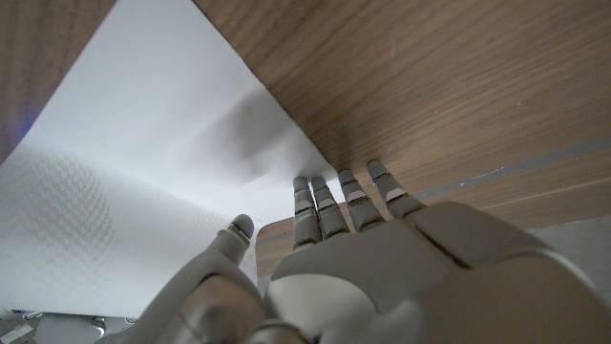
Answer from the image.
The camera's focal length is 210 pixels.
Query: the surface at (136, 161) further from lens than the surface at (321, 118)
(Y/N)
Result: Y.
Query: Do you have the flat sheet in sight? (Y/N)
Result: Y.
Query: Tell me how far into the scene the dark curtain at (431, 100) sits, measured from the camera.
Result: No dark curtain in this image.
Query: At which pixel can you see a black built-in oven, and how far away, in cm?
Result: Black built-in oven not visible.
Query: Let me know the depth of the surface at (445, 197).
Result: 16.7 cm.
